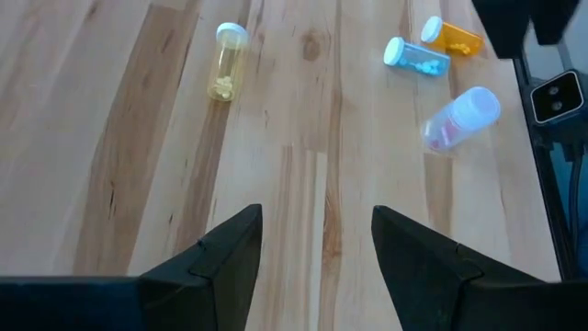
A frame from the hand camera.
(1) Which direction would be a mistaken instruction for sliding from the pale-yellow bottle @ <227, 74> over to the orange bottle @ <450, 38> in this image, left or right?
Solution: left
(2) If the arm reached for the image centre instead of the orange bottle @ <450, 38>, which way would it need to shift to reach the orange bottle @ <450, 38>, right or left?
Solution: right
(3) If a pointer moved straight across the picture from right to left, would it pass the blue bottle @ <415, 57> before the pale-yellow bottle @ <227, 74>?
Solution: yes
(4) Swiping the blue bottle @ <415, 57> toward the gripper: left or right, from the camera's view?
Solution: left
